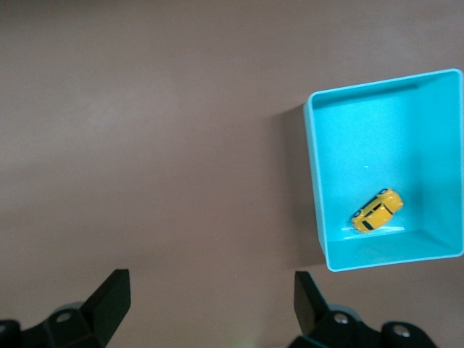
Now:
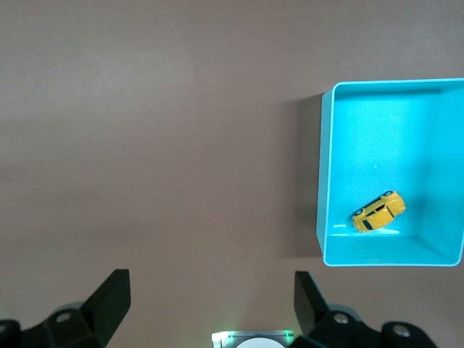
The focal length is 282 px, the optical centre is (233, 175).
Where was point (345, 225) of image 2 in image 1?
[346, 229]
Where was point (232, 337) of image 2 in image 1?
out of view
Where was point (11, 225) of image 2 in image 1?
[23, 269]
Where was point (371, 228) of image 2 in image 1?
[372, 227]
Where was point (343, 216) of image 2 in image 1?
[342, 219]
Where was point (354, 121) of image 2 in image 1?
[338, 126]
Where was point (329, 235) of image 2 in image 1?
[330, 241]
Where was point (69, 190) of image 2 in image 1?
[74, 228]
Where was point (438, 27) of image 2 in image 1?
[402, 27]
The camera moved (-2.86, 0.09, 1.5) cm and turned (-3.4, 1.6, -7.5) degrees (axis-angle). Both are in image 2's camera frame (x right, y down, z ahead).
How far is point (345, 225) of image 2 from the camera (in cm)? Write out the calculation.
Same point in image 1: (346, 229)
Lens distortion: small
With the camera's turn undone = (346, 229) rotated by (3.4, -1.6, 7.5) degrees = (329, 225)
Disparity in x = 329 - 345 = -16 px
Pixels from centre = 329 - 233 = 96 px
Depth = (focal length * move right - pixels from centre * move ahead) / disparity = (282 * (-2.86) - 96 * 1.5) / (-16) = (-806.52 - 144) / (-16) = -950.52 / (-16) = 59.4 cm
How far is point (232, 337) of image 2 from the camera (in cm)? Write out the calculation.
Same point in image 1: out of view, so can't triangulate
Estimated depth: about 67.6 cm
